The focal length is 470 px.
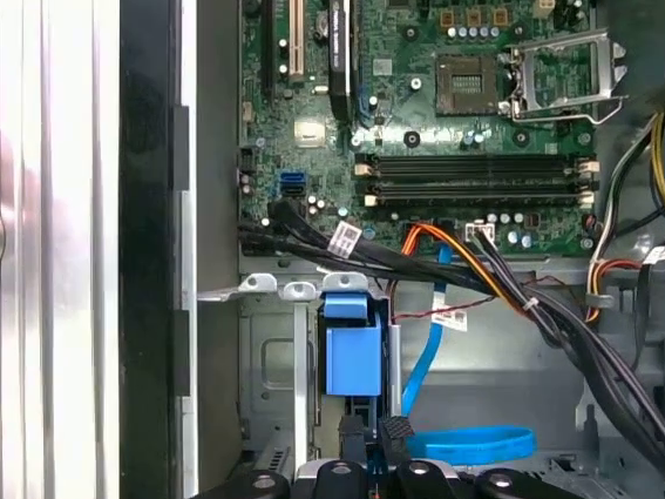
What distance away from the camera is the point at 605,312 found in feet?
0.943

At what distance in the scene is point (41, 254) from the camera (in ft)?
1.184

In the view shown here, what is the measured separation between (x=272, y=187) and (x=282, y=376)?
0.448 ft

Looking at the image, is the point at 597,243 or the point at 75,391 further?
the point at 75,391

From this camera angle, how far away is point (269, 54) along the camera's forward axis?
33.1 centimetres

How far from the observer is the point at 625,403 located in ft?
0.699

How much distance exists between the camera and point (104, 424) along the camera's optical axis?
0.354 meters

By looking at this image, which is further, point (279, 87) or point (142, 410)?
point (279, 87)

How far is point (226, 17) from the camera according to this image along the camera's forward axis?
0.986 feet

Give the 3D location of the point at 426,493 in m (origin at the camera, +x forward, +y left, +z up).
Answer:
(0.101, -0.021, -0.054)

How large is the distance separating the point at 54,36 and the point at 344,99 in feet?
0.827

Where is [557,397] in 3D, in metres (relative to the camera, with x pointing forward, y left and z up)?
(0.331, -0.164, -0.107)

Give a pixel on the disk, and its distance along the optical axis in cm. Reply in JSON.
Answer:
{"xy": [352, 355], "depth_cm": 18.2}

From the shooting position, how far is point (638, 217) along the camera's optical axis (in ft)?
1.068

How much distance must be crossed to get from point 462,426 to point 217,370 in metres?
0.181

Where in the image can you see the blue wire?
(474, 444)

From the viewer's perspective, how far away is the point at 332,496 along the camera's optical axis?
0.328 feet

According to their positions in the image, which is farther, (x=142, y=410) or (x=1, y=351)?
(x=1, y=351)

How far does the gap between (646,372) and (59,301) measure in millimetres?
436
